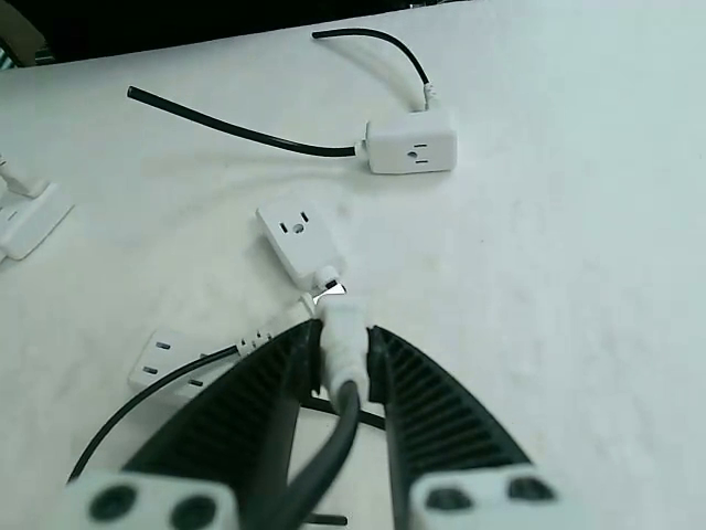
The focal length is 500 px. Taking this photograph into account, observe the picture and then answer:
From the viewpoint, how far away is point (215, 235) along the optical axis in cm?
28.3

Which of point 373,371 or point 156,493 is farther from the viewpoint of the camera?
point 373,371

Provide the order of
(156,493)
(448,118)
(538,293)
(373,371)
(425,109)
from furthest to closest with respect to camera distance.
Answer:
(425,109), (448,118), (538,293), (373,371), (156,493)

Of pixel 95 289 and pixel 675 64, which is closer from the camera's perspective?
pixel 95 289

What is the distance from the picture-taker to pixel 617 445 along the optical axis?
0.200 m

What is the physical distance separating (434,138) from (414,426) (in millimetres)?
205

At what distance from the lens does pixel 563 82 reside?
32.4cm

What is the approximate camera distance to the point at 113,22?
424 millimetres

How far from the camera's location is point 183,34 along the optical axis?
43.4 centimetres

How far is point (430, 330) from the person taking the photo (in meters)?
0.236

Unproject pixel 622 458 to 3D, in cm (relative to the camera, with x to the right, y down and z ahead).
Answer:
(10.3, 7.6, 19.7)

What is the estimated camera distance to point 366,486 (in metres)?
0.202

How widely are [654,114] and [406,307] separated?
0.650ft

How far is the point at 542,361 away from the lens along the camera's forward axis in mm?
223

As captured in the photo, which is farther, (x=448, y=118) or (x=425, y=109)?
(x=425, y=109)

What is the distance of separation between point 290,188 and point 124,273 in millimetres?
104

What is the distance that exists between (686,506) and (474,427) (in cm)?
14.8

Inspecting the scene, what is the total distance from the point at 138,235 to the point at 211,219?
4.3cm

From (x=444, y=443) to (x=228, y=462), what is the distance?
3.8 cm

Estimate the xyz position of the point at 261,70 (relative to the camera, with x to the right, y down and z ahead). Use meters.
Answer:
(-0.074, -0.144, 0.368)

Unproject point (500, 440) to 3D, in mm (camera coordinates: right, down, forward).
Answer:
(25, 32, 91)

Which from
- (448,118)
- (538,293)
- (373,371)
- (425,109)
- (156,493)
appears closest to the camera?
(156,493)

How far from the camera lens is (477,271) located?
0.252m
